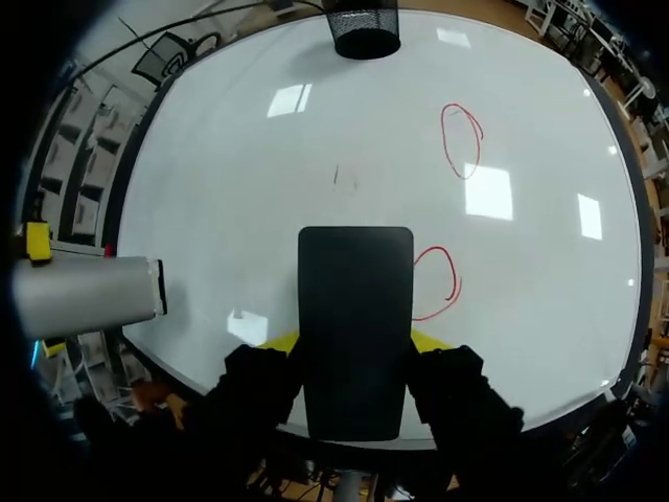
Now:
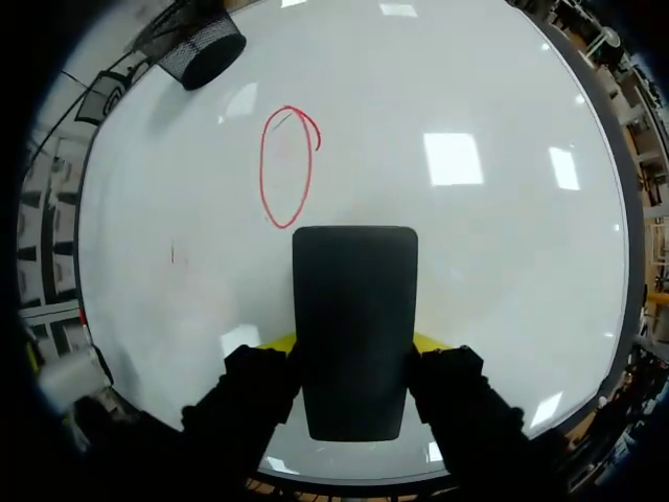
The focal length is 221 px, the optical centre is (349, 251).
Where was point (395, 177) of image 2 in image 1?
[524, 169]
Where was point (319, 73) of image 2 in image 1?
[474, 90]
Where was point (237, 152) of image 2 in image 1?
[422, 118]
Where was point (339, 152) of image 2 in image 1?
[495, 145]
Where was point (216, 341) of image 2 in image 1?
hidden
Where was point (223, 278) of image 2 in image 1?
[405, 204]
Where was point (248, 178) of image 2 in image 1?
[435, 138]
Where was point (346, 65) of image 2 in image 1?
[489, 92]
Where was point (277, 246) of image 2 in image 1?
[459, 189]
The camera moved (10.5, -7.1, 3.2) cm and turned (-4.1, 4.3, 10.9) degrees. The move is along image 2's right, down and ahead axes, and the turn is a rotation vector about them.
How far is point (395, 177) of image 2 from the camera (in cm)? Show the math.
In image 1: (524, 169)
Lens distortion: too large to triangulate
Estimated depth ≈ 11.5 cm
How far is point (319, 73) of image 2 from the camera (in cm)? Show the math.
In image 1: (474, 90)
Lens distortion: too large to triangulate
Estimated depth ≈ 11.9 cm
